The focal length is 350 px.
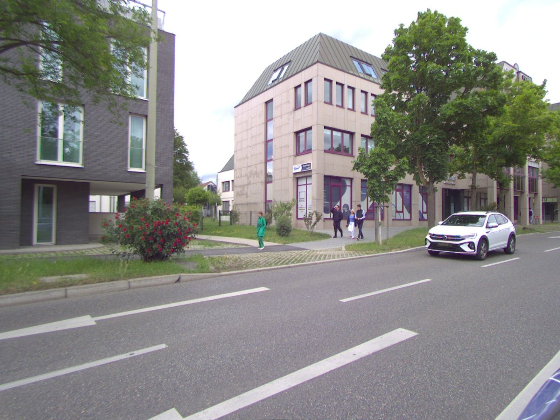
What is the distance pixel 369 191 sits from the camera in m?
15.1

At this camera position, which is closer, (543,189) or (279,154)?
(279,154)

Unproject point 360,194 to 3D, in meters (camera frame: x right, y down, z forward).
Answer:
(5.98, -1.13, 25.72)

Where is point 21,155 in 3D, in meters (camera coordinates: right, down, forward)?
(-10.52, -2.14, 14.15)

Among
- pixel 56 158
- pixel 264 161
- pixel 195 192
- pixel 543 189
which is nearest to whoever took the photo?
pixel 56 158

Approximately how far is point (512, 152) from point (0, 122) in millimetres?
29993

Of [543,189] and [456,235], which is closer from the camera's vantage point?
[456,235]

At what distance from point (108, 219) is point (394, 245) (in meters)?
10.0

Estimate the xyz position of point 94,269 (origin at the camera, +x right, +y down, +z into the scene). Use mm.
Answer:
(-3737, 1154, 7042)

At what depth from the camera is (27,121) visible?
46.9 ft

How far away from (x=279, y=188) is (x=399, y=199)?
10381mm

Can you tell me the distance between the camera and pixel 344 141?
25.2 metres

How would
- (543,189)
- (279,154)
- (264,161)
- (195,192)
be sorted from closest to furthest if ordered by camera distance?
(279,154), (264,161), (195,192), (543,189)

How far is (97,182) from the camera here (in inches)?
687

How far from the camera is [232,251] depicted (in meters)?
13.1

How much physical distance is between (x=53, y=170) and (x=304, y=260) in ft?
38.6

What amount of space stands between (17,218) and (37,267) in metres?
8.50

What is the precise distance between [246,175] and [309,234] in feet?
43.5

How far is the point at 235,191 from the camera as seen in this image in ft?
109

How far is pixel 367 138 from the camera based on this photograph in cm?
2666

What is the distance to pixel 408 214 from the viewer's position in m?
29.8

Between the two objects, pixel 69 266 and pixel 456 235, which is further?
pixel 456 235

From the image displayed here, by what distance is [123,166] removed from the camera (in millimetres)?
16353
